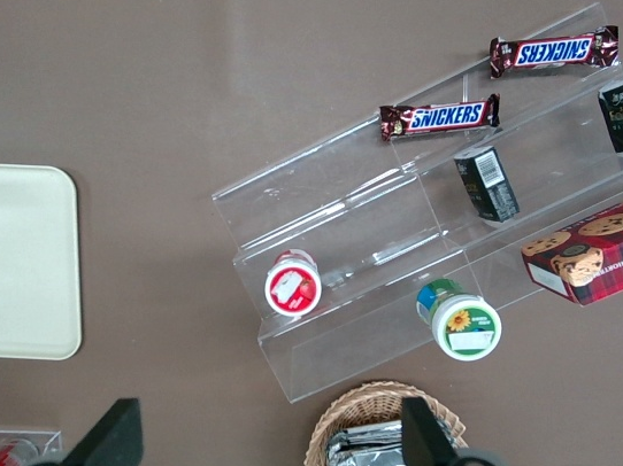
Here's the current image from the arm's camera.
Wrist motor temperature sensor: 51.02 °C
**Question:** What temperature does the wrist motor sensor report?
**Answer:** 51.02 °C

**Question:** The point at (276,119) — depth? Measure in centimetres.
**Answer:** 54.9

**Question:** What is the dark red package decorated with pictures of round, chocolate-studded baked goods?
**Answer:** It is a box of cookies.

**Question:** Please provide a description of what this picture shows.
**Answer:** The picture shows a tabletop seen from above, with packaged snacks, small containers and boxes on and around a clear plastic tiered stand, along with a pale tray on the left and a basket at the bottom.

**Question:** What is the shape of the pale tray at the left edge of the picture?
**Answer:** It is rectangular with rounded corners.

